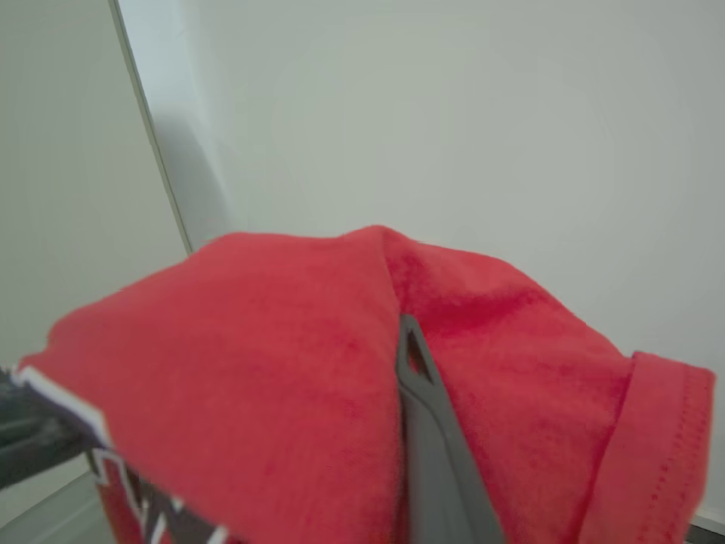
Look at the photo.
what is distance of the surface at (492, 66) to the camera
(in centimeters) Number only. 45.9
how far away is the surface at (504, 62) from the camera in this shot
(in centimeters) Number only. 44.8
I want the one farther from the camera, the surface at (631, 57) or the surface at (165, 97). surface at (165, 97)
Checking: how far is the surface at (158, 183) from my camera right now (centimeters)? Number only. 75.5
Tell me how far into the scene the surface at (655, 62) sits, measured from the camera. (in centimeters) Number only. 35.1
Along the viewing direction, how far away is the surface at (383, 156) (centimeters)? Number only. 61.9
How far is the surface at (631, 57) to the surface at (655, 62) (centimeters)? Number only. 2.3
